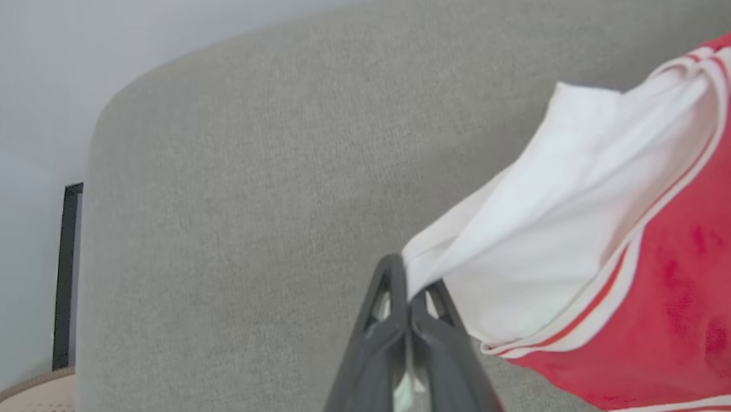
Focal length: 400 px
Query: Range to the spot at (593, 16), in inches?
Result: About 11.1 in.
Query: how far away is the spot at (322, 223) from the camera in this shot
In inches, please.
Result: About 10.9 in.
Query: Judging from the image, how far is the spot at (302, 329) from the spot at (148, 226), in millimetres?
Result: About 151 mm.
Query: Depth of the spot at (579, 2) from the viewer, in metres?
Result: About 0.289 m.
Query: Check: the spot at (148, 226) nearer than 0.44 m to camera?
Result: Yes.
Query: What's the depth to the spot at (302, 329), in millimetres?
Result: About 255 mm.
